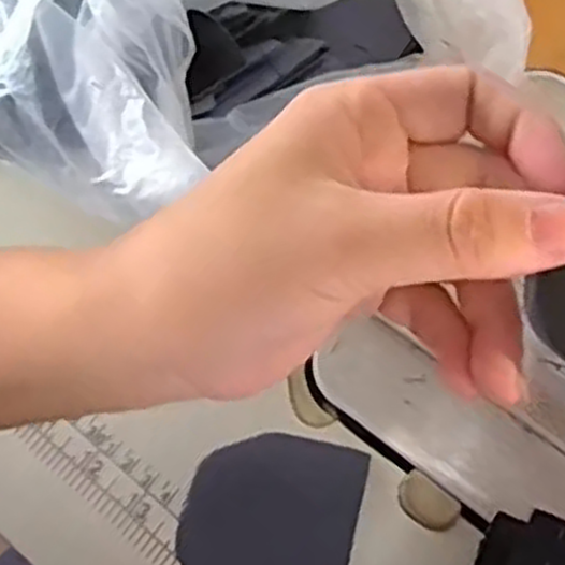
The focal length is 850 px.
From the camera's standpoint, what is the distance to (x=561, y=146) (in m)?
0.20

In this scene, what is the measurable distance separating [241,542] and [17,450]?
96 millimetres

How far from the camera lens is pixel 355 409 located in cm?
35.8

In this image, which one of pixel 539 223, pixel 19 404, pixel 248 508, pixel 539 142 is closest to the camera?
pixel 539 223

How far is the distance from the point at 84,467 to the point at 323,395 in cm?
10.0

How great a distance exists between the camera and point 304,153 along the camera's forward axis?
0.20 metres

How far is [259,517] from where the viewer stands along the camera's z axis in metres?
0.34

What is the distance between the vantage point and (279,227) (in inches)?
7.47

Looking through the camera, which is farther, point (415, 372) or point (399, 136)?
point (415, 372)

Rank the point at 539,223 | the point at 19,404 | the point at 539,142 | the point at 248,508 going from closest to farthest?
the point at 539,223 < the point at 539,142 < the point at 19,404 < the point at 248,508

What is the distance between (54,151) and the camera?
34.6 centimetres

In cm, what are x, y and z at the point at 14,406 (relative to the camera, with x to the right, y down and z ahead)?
(-7.4, 3.3, 24.6)

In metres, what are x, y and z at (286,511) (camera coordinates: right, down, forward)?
(0.002, 0.087, 0.345)

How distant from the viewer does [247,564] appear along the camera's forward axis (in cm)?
33.9

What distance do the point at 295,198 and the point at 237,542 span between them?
0.625 feet

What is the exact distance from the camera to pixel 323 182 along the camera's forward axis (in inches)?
7.62

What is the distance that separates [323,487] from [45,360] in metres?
0.16

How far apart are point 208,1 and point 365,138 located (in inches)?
7.33

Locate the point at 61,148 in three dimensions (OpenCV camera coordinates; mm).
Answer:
(-88, -54, 340)

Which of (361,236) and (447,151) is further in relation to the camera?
(447,151)

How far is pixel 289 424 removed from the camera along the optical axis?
14.09 inches

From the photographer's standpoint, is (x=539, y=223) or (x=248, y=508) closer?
(x=539, y=223)

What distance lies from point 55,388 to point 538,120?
0.14 m
